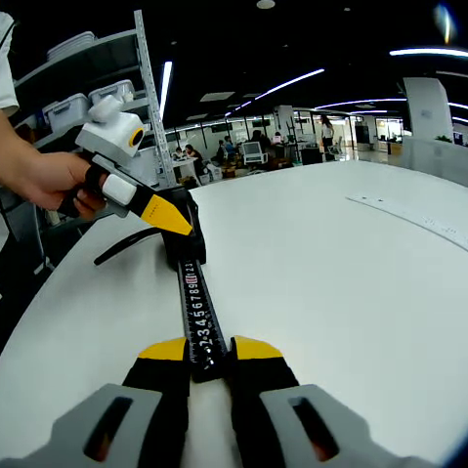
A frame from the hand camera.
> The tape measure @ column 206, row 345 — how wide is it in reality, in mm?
21 mm
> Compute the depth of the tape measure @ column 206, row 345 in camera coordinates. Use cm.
10.9 cm
